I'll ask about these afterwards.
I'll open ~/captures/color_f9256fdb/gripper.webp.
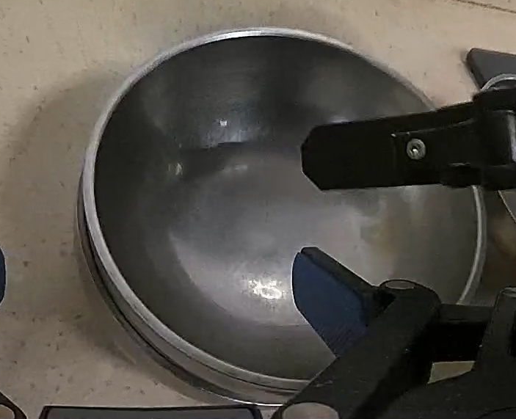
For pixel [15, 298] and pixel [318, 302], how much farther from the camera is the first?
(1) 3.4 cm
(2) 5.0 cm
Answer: 2
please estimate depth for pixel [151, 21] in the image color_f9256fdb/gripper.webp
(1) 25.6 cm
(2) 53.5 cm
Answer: 1
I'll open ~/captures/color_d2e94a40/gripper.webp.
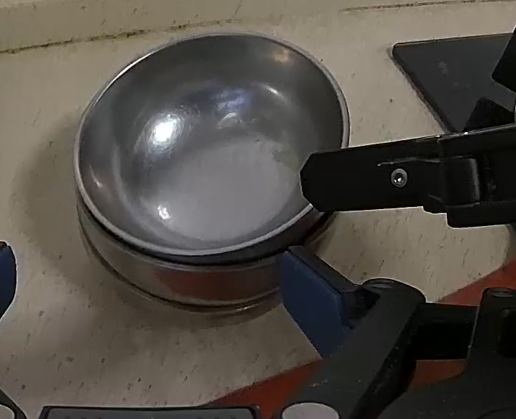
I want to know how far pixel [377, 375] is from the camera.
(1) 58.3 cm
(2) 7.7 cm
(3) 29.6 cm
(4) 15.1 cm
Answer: 2
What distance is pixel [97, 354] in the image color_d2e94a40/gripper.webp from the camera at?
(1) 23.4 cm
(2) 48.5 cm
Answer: 1
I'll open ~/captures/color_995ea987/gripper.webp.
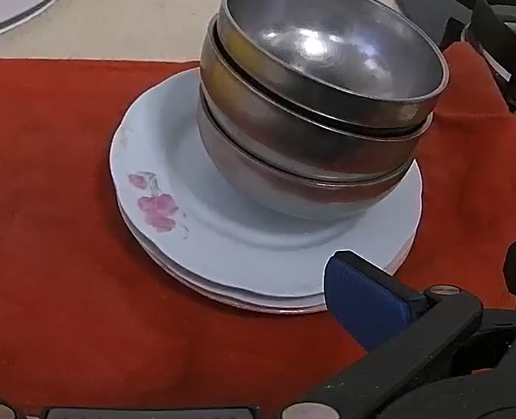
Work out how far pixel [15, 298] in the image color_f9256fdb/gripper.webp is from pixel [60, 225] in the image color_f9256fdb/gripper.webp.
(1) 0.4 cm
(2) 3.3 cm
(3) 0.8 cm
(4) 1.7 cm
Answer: 2
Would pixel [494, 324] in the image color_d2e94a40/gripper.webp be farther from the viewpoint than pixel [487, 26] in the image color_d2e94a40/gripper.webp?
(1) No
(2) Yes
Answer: 1
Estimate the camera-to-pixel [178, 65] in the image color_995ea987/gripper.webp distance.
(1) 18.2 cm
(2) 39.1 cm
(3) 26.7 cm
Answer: 2
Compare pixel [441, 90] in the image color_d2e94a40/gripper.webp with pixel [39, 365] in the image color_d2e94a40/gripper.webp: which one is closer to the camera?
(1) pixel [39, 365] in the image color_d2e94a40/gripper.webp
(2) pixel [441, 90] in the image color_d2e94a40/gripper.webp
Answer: 1
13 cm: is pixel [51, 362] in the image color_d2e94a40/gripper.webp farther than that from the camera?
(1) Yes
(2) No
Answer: 1
